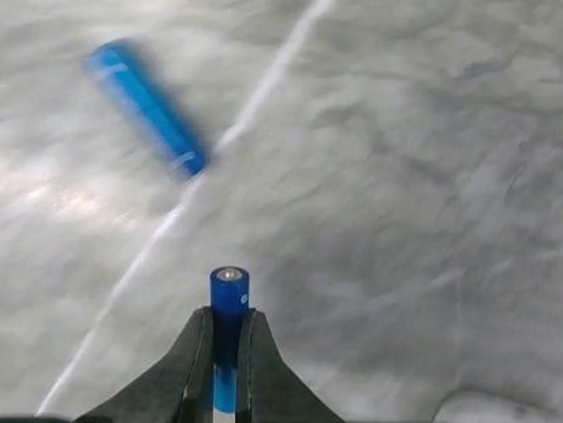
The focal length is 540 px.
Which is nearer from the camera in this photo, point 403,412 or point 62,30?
point 62,30

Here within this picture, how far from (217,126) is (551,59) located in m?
0.096

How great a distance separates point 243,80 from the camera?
15.9cm

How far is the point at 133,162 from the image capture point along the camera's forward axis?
0.164 metres

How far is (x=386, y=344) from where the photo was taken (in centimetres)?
18.0

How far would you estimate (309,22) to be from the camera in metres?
0.155

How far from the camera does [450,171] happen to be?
0.166 meters

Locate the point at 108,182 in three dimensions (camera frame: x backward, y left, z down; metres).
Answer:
(-0.166, 0.054, -0.009)

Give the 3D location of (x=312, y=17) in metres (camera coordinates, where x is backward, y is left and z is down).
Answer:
(-0.155, -0.008, -0.054)

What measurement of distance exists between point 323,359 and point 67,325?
3.49 inches

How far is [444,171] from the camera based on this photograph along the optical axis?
0.166 metres

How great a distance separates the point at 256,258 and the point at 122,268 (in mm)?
44

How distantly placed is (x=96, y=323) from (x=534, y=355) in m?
0.149

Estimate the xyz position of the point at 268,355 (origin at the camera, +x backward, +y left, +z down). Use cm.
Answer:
(-10.5, 0.3, 2.8)

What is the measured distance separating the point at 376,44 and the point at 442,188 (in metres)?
0.047

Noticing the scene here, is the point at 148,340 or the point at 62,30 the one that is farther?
the point at 148,340

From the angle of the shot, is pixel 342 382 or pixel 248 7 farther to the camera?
pixel 342 382

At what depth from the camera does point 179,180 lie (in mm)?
166

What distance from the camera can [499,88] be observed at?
6.29 inches

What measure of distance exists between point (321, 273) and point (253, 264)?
2.2 centimetres

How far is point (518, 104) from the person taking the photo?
6.34 inches
